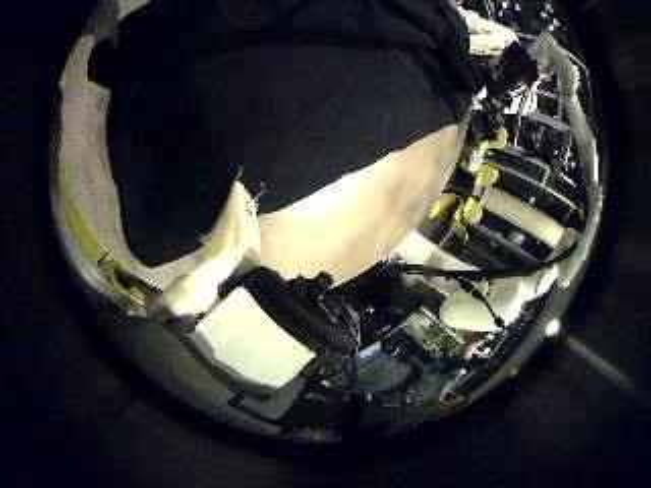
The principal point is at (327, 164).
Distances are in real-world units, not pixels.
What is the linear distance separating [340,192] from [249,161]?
0.348 ft

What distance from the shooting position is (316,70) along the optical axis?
11.3 cm

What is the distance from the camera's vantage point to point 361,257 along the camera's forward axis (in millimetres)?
253

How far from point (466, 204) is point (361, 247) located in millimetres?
3577

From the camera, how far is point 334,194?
0.174 meters

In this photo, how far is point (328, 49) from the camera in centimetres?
11.2

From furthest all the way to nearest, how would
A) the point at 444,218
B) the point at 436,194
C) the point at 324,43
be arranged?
the point at 444,218
the point at 436,194
the point at 324,43

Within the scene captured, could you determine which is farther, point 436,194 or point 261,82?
point 436,194

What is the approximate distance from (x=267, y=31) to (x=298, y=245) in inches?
8.34

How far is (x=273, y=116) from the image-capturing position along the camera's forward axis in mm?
111

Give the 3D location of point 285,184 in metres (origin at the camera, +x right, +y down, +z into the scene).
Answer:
(-0.037, 0.017, 0.132)

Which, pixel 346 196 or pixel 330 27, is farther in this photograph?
pixel 346 196

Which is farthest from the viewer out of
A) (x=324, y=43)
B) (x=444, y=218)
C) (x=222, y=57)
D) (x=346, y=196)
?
(x=444, y=218)

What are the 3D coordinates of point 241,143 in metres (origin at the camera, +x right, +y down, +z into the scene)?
(-0.065, -0.016, 0.105)

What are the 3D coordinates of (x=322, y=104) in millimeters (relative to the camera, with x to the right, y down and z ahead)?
(-5, -51, 125)

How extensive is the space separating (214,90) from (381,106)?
0.506 ft

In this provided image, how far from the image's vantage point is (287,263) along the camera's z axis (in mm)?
174

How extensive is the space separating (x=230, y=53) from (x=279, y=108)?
0.056 m

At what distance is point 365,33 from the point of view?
0.109 metres

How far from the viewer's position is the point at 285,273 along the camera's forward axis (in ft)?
0.587

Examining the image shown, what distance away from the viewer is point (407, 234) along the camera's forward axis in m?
0.328

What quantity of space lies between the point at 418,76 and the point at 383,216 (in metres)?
0.217

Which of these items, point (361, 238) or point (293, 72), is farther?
point (361, 238)
